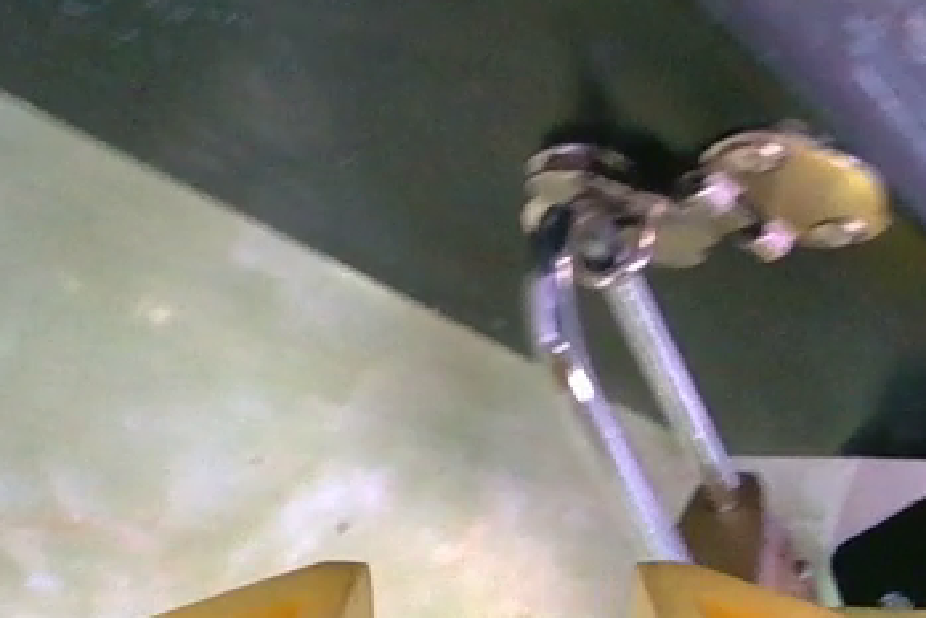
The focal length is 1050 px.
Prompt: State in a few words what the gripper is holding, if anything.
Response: Nothing, as far as can be seen.

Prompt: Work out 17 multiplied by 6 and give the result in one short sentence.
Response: 17 multiplied by 6 is 102.

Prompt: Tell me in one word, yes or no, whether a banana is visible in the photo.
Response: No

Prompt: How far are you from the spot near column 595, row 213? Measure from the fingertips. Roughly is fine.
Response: About 3 centimetres.

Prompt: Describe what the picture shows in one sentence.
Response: A slightly blurry view shows a shiny metal object with gold-toned rounded parts and two slender rods, lying across a dark area and a pale surface, with two yellow gripper fingertips at the bottom edge.

